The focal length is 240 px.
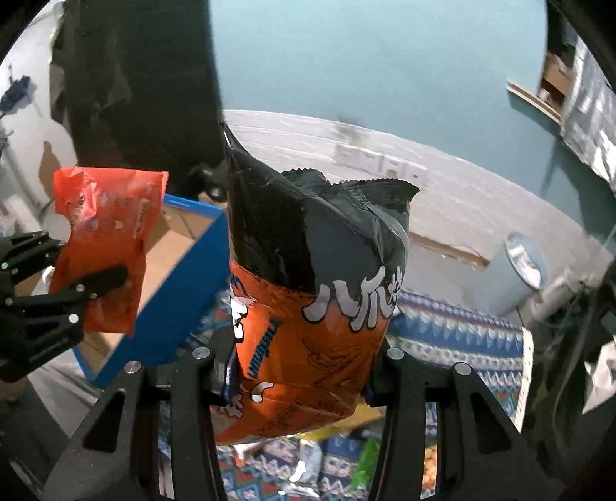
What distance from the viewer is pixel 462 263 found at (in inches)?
33.33

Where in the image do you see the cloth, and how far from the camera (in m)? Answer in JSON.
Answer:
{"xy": [462, 335], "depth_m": 0.312}

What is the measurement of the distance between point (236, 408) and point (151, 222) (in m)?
0.166

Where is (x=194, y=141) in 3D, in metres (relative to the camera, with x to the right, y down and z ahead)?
(-0.409, -0.429, 0.803)

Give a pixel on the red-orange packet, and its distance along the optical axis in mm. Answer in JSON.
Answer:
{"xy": [108, 247], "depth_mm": 143}

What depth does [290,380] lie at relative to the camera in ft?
0.241

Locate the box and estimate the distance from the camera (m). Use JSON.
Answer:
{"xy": [181, 278], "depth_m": 0.281}

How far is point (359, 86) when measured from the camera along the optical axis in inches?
23.20

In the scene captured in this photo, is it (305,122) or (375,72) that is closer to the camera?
(375,72)

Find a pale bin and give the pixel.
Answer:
(528,270)

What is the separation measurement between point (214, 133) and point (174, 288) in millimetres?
833

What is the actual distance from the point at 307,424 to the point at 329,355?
0.124 ft

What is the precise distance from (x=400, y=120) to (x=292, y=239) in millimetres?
752

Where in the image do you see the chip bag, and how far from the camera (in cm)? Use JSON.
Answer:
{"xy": [316, 293], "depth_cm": 6.8}

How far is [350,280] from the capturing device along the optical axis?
0.069 meters

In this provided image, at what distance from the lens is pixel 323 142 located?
80.0cm

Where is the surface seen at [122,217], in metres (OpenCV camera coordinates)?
(-0.141, -0.026, 0.151)

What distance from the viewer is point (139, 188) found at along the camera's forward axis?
161 millimetres

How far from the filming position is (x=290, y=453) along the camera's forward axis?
0.757 feet

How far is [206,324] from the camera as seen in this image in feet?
1.087

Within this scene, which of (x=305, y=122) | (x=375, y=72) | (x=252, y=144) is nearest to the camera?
(x=375, y=72)

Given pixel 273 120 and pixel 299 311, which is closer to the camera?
pixel 299 311
